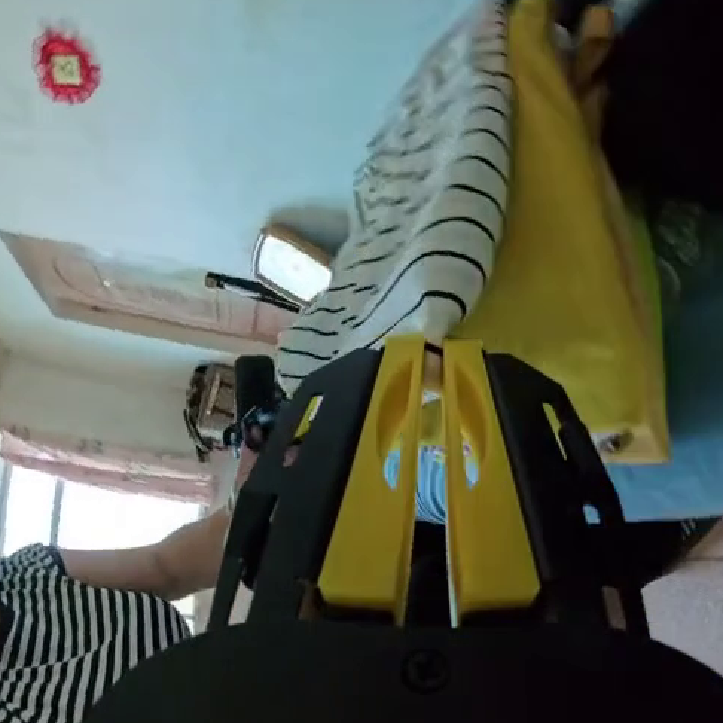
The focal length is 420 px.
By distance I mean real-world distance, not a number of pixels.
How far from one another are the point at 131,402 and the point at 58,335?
3.419ft

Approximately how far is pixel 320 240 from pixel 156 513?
12.061 feet

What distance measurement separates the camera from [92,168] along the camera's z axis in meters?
1.501

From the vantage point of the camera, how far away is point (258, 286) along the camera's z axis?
2.353 metres

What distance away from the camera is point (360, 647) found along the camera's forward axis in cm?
4.8

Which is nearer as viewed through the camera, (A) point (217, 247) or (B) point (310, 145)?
(B) point (310, 145)

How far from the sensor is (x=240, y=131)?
1.316 m

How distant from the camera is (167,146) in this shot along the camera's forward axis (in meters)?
1.393

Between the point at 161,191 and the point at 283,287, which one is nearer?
the point at 161,191

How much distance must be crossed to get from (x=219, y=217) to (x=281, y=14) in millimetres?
1009

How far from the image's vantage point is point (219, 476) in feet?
13.559

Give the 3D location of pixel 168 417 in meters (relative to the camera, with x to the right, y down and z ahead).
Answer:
(-2.040, 0.580, 4.180)

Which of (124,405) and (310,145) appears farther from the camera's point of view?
(124,405)

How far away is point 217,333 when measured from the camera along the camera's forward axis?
10.961ft

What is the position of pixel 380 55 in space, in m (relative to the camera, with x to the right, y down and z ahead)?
(0.022, -0.865, 0.999)

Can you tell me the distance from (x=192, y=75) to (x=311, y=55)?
1.325 feet

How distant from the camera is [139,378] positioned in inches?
164.45

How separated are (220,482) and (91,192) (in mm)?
3187

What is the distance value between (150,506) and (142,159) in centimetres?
373.2

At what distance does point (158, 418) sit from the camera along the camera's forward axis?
13.608 feet

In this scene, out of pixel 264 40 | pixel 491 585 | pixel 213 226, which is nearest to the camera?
pixel 491 585

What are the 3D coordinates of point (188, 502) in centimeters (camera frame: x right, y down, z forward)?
(-178.3, 140.0, 395.3)

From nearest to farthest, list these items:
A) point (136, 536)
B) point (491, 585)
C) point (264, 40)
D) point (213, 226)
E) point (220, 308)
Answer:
point (491, 585)
point (264, 40)
point (213, 226)
point (220, 308)
point (136, 536)
